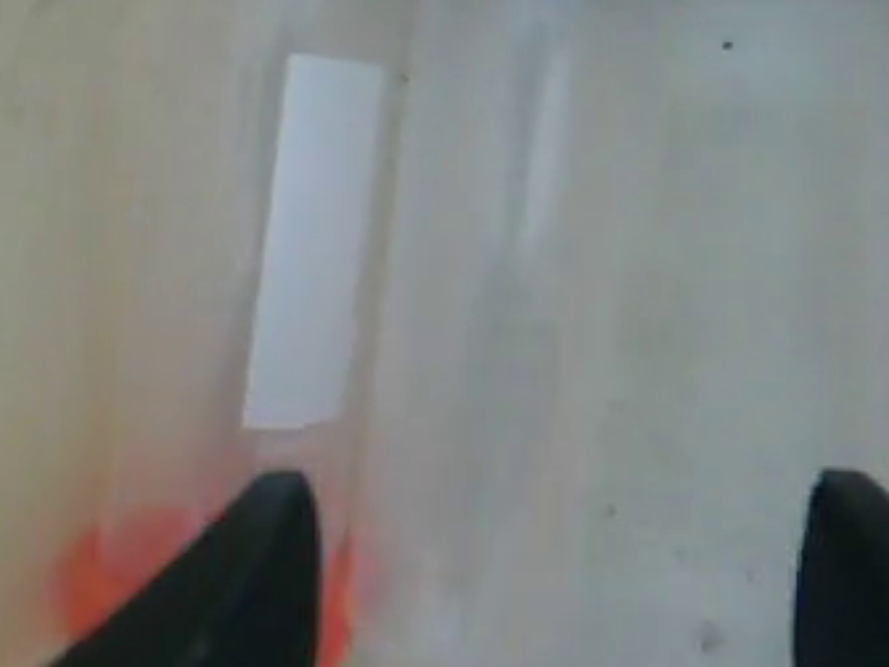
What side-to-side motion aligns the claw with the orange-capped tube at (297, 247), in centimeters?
3.2 centimeters left

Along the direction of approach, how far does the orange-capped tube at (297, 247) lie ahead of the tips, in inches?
about 1.8 inches

